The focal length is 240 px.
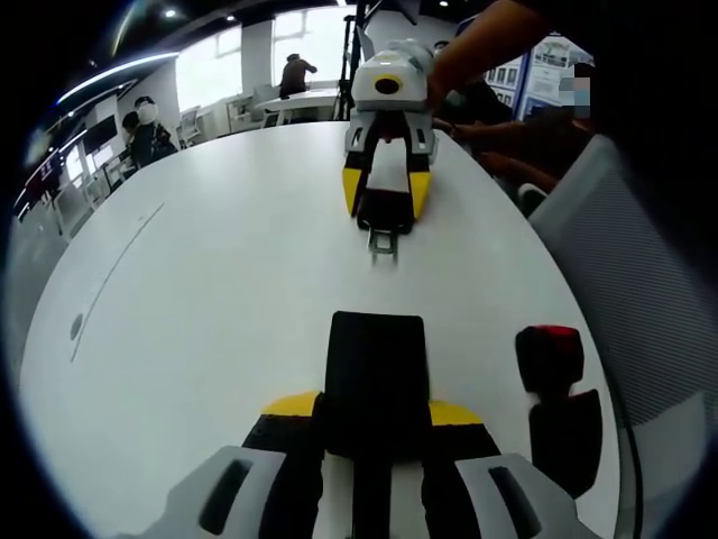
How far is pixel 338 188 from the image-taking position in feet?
0.91

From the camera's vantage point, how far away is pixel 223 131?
2.76 meters

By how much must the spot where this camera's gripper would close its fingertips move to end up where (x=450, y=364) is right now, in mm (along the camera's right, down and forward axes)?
(49, -8, 26)

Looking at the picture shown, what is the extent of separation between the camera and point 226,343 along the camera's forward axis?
14.1 cm

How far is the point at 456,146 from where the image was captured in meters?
0.45

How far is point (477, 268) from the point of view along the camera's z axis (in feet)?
0.65

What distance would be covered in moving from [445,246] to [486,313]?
0.08 metres

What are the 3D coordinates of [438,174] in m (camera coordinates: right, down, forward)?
(0.104, -0.169, 0.322)

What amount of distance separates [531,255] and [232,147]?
25.19 inches

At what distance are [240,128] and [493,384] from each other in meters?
4.16

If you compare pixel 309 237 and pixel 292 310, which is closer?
pixel 292 310

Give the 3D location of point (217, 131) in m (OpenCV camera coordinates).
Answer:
(-2.502, -2.531, 2.679)

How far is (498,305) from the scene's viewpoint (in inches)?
6.77

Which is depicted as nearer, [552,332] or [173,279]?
[552,332]

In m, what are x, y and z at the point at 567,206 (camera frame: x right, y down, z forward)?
(0.248, -0.101, 0.209)

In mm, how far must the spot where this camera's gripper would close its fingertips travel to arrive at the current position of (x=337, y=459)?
42

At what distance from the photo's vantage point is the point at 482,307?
0.17 m

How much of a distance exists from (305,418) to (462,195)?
0.996ft

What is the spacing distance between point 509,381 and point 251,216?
0.948ft

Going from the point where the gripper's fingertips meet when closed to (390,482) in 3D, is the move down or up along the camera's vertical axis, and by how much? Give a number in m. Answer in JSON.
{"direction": "down", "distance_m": 0.037}

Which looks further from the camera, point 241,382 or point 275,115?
point 275,115

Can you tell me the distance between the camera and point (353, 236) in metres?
0.22

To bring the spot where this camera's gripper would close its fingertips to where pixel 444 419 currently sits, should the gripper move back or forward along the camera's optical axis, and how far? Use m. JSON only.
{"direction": "back", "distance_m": 0.033}

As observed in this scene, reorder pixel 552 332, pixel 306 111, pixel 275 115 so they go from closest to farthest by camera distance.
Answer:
pixel 552 332, pixel 275 115, pixel 306 111

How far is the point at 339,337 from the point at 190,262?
0.19m

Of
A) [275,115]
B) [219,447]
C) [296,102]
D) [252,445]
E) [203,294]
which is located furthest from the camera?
[275,115]

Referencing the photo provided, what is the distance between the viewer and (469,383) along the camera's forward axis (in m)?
0.13
